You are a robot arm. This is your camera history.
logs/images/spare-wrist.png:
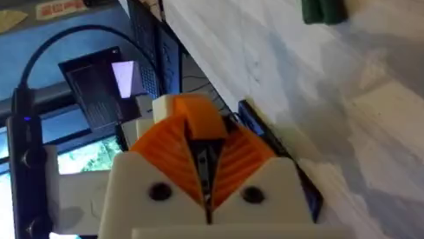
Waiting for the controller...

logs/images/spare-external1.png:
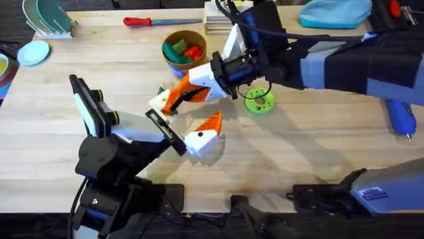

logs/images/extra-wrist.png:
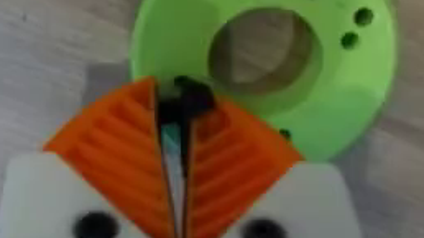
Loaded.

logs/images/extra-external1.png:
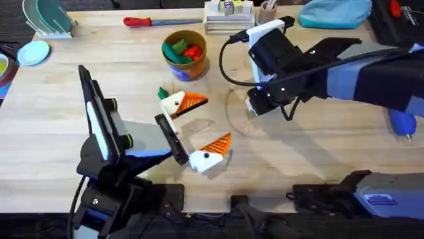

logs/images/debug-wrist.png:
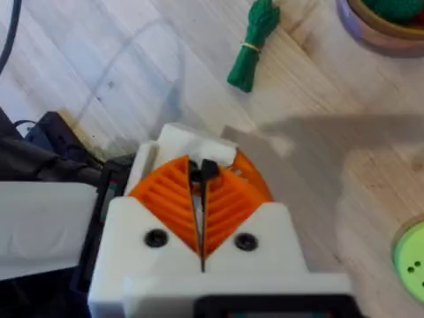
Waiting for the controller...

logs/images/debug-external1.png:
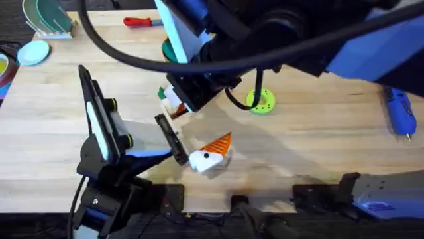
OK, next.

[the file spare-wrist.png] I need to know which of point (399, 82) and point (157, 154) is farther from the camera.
Point (399, 82).
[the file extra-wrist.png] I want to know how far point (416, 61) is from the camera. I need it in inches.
About 8.8 in.
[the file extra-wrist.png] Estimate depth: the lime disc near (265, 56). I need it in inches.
About 8.5 in.
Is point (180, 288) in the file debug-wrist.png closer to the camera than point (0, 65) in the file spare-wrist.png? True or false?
True.
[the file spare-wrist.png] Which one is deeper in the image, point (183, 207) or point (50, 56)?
Point (50, 56).
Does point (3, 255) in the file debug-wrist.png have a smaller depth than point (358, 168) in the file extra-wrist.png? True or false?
True.
